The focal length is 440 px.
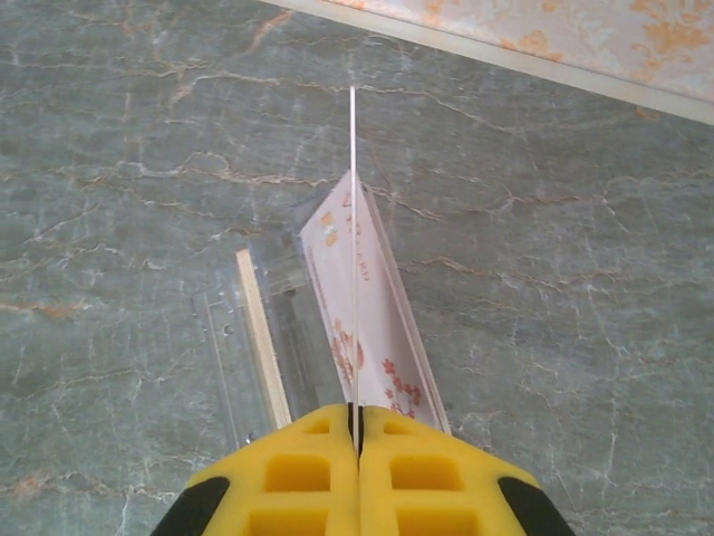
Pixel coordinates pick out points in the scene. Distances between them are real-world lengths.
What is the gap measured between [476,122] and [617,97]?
88 millimetres

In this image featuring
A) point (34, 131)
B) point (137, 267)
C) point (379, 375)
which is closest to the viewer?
point (379, 375)

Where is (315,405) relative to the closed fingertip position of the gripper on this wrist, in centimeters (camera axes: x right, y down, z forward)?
(-2.6, 4.3, 14.8)

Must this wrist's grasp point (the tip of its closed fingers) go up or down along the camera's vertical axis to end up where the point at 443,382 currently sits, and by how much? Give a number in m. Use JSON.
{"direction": "down", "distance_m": 0.029}

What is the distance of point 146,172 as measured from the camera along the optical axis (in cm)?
28.6

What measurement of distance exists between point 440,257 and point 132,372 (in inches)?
7.62

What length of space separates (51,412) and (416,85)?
0.983ft

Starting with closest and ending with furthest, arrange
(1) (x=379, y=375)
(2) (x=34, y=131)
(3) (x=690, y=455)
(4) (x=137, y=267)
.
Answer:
(1) (x=379, y=375) → (3) (x=690, y=455) → (4) (x=137, y=267) → (2) (x=34, y=131)

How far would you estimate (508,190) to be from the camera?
0.259m

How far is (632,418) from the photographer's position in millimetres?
224

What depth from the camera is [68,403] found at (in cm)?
25.6

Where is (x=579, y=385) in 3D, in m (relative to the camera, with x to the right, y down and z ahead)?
(0.116, 0.064, 0.230)

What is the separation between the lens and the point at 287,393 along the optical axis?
0.244m

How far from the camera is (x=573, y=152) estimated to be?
26.0cm

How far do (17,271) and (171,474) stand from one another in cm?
16.6

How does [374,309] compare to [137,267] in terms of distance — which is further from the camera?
[137,267]

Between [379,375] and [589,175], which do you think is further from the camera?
[589,175]

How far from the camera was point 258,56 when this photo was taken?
0.298 metres

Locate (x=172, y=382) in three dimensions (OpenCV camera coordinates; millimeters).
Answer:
(-110, 69, 252)

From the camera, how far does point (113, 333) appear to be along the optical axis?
0.863ft

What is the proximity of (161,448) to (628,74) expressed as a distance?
1.181 ft

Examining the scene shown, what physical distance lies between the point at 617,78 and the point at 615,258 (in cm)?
11.8

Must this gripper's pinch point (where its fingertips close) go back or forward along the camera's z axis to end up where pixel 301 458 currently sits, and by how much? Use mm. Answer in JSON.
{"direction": "back", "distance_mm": 24}

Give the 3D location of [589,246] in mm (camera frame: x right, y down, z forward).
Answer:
(130, -10, 246)

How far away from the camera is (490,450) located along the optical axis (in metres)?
0.227

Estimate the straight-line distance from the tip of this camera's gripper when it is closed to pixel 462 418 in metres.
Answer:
0.156
